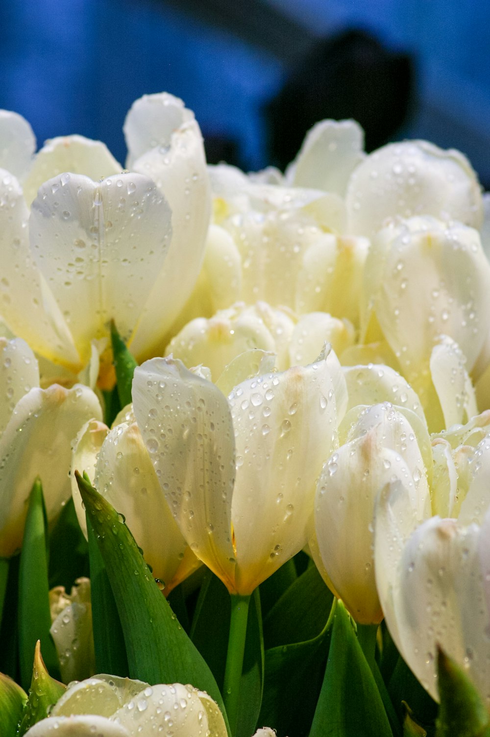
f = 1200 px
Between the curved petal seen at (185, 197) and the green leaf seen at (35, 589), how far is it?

11.5 centimeters

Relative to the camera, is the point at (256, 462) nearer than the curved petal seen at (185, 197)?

yes

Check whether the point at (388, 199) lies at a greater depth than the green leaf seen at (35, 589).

yes

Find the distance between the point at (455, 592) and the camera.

23.5 centimeters

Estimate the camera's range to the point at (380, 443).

25.7 centimeters

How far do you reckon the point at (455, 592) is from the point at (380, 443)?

3.8 centimeters

